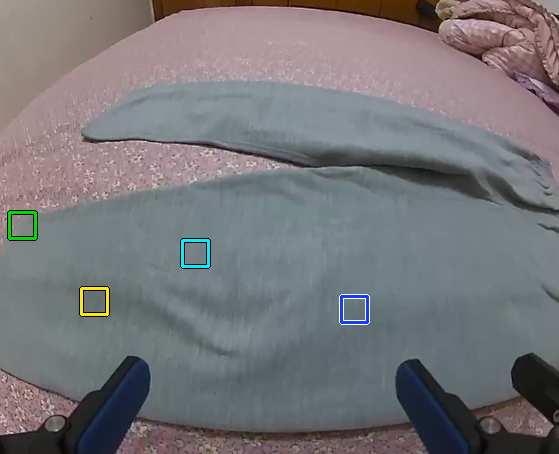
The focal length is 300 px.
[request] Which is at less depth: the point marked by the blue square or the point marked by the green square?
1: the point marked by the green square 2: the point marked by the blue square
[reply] 2
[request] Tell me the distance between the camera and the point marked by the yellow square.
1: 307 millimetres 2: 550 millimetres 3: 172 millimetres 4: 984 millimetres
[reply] 3
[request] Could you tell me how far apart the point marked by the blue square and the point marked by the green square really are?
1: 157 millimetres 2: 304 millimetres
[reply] 2
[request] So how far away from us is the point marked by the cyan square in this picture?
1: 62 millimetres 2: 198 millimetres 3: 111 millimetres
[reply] 2
